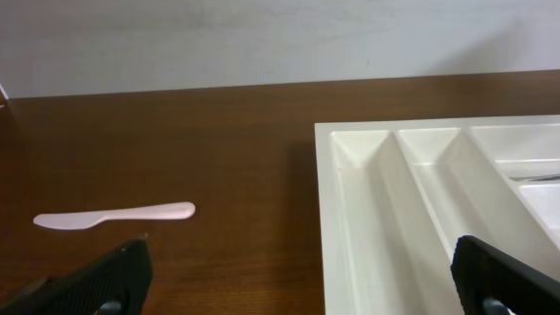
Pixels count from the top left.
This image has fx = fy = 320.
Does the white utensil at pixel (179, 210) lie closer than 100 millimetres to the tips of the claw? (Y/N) N.
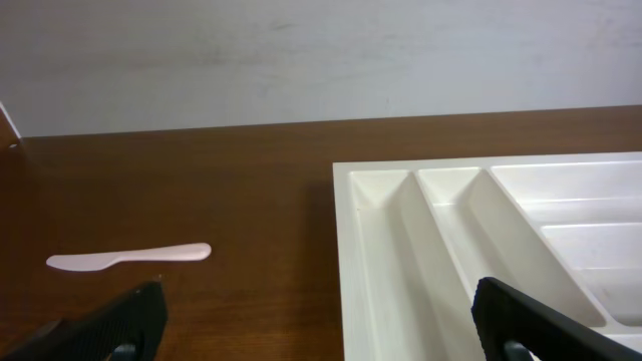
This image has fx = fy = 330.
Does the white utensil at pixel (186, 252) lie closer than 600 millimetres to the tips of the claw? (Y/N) Y.
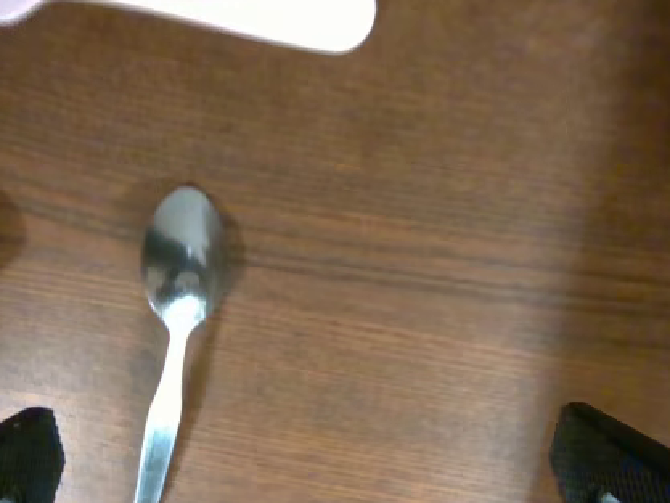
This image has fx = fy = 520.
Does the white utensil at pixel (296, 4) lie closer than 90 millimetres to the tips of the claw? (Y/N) N.
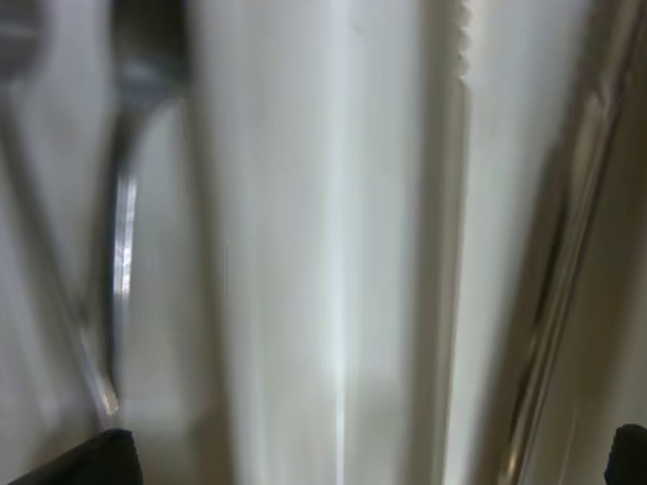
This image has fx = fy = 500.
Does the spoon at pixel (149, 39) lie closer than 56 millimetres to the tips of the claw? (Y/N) N.
